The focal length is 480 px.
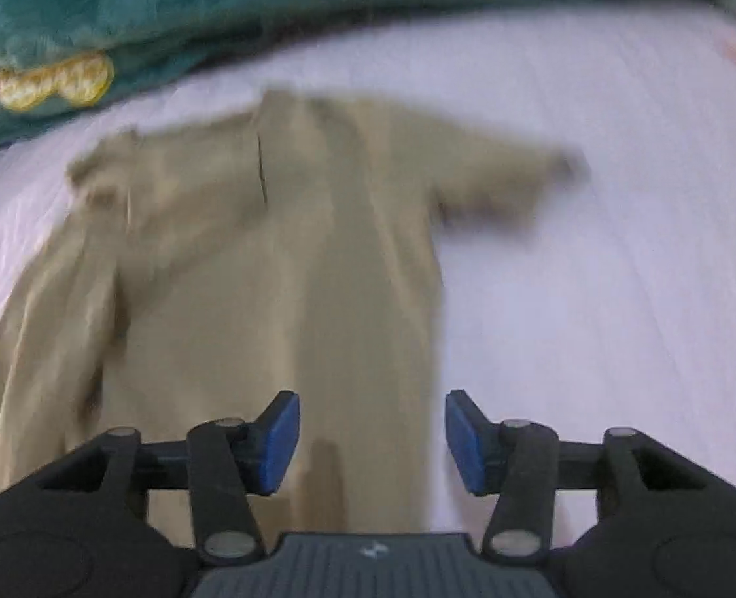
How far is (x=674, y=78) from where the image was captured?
1.405 ft

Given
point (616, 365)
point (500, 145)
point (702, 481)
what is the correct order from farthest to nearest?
point (500, 145), point (616, 365), point (702, 481)

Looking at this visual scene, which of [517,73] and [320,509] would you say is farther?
[517,73]

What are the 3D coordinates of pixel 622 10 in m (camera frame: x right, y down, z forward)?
(0.388, -0.435, 0.574)

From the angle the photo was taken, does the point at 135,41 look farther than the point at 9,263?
Yes

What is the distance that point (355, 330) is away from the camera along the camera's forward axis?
0.261m

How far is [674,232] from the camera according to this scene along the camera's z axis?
0.943 feet

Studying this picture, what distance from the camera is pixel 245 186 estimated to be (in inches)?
13.94

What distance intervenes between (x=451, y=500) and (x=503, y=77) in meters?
0.425

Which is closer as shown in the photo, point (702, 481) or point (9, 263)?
point (702, 481)

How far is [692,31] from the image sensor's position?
1.698ft

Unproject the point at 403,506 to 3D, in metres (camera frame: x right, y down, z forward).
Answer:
(0.016, 0.093, 0.205)

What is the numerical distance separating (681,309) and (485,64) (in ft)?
1.188

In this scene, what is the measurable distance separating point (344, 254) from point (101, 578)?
264 millimetres

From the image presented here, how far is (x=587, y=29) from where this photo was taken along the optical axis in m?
0.530

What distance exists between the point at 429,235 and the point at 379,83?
27.7 centimetres

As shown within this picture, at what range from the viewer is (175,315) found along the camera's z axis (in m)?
0.289

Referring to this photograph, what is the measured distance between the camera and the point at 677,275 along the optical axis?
10.42 inches

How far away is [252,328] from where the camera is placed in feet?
0.893

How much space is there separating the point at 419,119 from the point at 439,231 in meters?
0.134

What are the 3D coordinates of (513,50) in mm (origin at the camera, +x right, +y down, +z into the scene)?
(172, -290, 503)

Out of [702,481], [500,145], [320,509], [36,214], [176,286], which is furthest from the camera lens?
[36,214]

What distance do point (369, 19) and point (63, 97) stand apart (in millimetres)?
454
